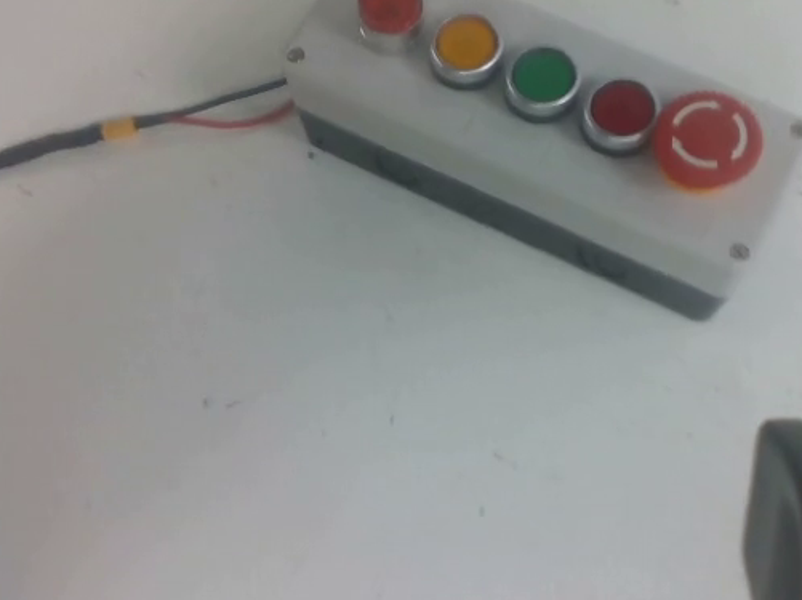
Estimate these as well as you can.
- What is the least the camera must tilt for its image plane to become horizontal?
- 20°.
